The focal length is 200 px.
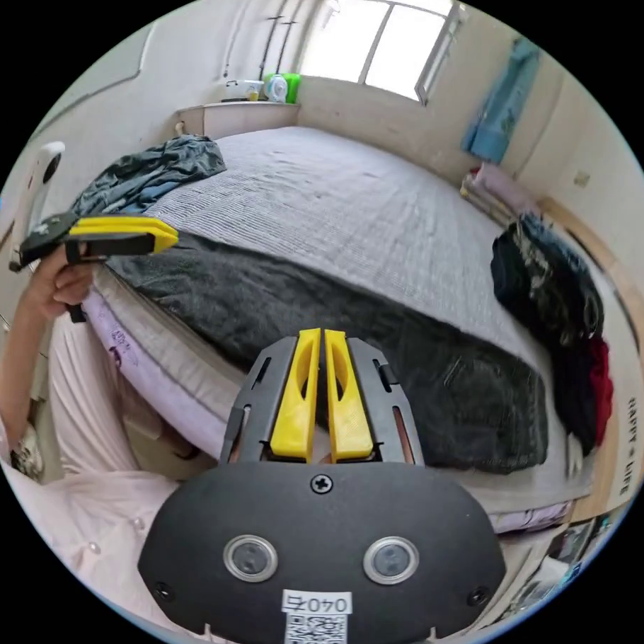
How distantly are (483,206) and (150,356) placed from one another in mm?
1878

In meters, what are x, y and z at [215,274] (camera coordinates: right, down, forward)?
(-0.167, -0.074, 0.281)

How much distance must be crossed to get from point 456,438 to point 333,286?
0.957 feet

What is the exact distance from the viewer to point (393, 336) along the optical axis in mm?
284

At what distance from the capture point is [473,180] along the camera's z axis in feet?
3.188

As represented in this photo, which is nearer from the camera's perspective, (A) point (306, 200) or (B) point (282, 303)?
(B) point (282, 303)

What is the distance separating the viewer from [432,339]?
0.953 ft

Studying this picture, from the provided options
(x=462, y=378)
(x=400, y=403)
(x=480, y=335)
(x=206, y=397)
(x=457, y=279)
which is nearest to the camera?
(x=400, y=403)

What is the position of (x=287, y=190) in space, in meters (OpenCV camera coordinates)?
(-0.107, -0.409, 0.535)

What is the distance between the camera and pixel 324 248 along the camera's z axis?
1.300 feet

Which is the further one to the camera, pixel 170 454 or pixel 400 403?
pixel 170 454

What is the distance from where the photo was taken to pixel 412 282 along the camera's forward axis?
40.1cm

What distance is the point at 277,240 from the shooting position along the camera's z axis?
1.250ft

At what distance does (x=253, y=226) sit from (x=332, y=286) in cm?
25.0

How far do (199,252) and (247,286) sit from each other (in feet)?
0.442

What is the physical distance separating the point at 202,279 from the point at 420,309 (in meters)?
0.387

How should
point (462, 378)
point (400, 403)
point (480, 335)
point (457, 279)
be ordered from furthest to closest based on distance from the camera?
1. point (457, 279)
2. point (480, 335)
3. point (462, 378)
4. point (400, 403)

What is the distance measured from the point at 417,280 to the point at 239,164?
81.7cm

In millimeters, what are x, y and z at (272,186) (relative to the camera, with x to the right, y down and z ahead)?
(-156, -428, 535)

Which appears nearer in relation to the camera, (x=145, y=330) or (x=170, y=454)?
(x=145, y=330)

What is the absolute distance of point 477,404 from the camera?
24.0cm

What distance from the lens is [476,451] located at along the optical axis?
19.3 centimetres

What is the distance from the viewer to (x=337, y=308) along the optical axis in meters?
0.289
